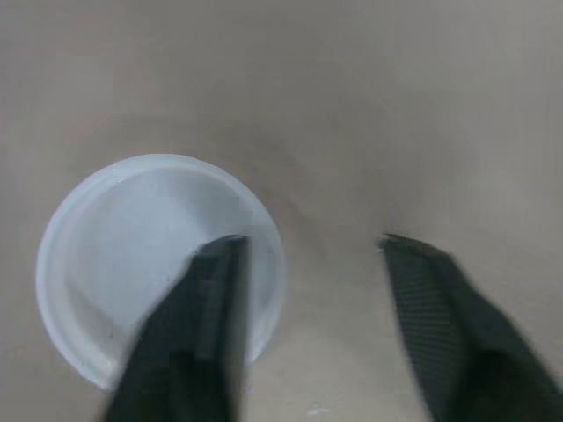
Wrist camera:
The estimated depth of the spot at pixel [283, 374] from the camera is 4 in.
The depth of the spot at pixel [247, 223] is 4 in.
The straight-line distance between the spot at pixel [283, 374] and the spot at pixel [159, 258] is 2 in.
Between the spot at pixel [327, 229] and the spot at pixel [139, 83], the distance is 3 in.
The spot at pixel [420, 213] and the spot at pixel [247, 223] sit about 2 in from each other.
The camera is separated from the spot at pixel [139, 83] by 4 in.
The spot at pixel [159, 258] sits 4 in from the camera.
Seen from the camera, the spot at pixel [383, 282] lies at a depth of 4 in.
